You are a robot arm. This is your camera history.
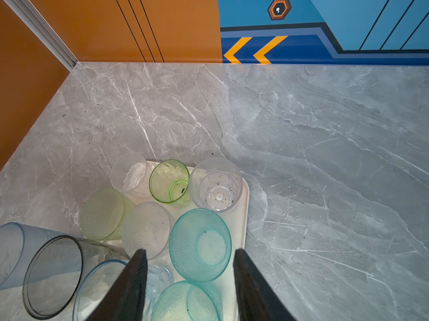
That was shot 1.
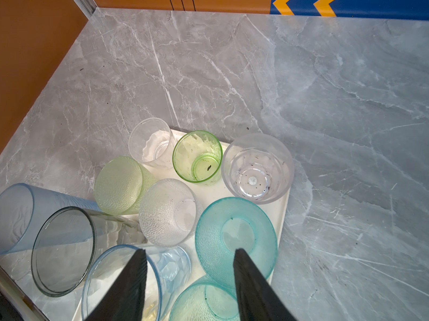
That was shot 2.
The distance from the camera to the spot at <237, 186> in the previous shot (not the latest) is 32.9 centimetres.
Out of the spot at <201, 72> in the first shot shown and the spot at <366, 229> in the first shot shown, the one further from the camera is the spot at <201, 72> in the first shot shown.
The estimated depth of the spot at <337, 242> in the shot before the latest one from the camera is 31.8 centimetres.
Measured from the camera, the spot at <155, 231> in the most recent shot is 21.2 centimetres away.
